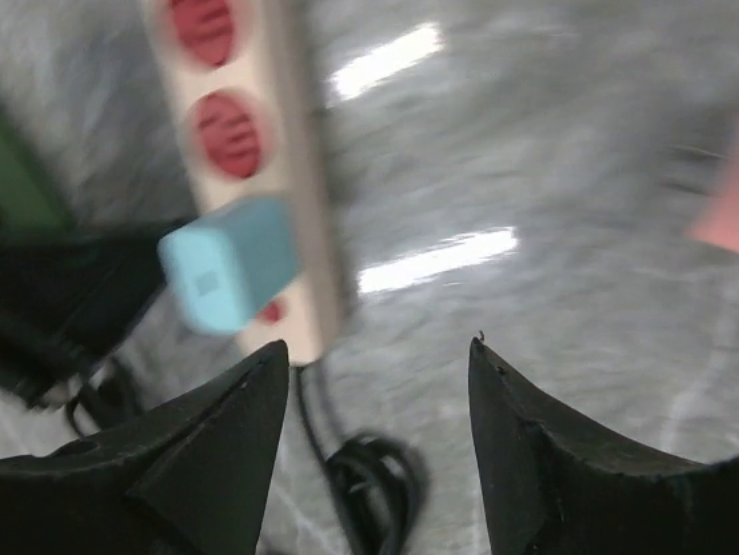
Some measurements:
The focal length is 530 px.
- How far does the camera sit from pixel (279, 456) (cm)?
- 34.6 centimeters.
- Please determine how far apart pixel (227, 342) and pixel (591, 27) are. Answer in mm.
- roughly 248 millimeters
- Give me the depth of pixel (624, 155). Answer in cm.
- Roughly 19.5 centimeters from the viewpoint.
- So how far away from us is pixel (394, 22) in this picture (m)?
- It's roughly 0.207 meters from the lens.
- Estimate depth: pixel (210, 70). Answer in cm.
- Estimated at 21.3 centimeters.
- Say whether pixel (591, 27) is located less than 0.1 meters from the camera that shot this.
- no
